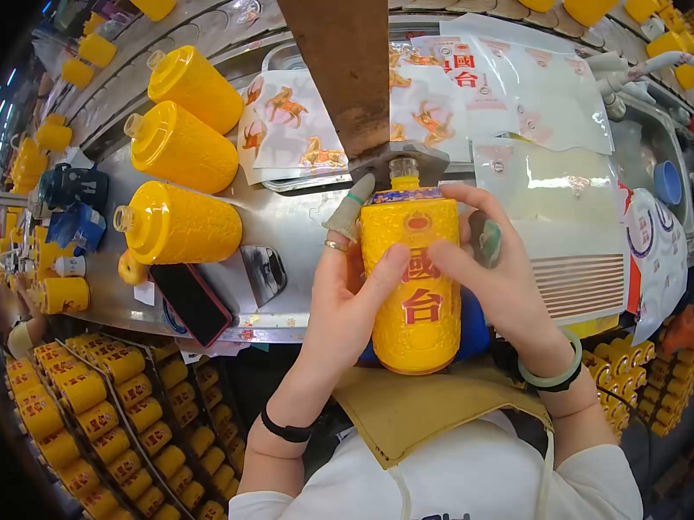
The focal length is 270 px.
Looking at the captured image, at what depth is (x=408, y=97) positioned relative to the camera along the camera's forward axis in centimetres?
31.6

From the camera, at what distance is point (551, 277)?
0.935ft

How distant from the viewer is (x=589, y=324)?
277mm

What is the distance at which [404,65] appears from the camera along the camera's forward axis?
0.311 m

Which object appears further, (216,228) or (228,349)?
(228,349)

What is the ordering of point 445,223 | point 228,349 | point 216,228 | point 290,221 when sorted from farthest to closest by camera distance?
point 228,349 → point 290,221 → point 216,228 → point 445,223

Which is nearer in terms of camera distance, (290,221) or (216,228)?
(216,228)

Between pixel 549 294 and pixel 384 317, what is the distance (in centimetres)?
25.0

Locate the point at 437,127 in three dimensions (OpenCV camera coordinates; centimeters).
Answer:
(11.8, -17.8, 31.1)

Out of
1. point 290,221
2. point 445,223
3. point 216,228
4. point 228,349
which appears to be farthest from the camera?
point 228,349

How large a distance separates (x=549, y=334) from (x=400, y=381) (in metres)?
0.152

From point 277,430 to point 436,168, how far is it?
0.373 meters

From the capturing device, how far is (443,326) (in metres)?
0.207

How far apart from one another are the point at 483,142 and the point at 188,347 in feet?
2.820

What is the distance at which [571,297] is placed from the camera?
0.282m

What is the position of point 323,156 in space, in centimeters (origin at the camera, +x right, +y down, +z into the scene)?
(-3.4, -13.8, 33.9)

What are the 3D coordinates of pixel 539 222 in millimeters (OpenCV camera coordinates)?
(253, -49, 284)

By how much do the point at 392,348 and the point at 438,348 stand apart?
41mm

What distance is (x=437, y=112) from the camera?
308mm

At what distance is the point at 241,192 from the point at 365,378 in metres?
0.301

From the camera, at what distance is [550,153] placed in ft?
0.921

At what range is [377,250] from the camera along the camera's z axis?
0.206m
